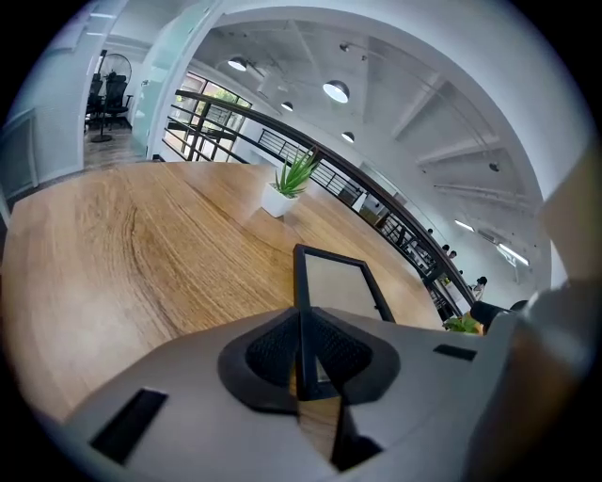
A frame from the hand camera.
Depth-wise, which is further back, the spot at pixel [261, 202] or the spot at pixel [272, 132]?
the spot at pixel [272, 132]
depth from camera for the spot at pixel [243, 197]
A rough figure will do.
239 millimeters
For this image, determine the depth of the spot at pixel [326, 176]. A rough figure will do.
5591 millimeters
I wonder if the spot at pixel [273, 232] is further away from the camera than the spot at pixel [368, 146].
no
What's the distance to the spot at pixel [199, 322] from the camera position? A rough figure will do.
82 millimeters
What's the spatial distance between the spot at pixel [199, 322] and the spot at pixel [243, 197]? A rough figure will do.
210 millimeters
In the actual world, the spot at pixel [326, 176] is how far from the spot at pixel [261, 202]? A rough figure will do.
6028 millimeters
